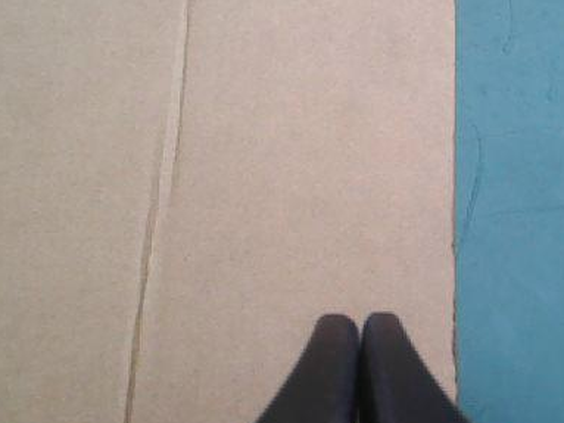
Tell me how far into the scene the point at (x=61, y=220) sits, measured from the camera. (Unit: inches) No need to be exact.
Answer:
10 in
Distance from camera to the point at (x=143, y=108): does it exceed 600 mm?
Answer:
nope
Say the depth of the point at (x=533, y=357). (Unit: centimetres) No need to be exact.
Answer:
23 cm
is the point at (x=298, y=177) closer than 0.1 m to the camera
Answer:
nope
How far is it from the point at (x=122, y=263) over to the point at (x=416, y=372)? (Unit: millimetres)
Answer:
169 mm
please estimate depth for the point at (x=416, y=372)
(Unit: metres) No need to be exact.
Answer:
0.10 m
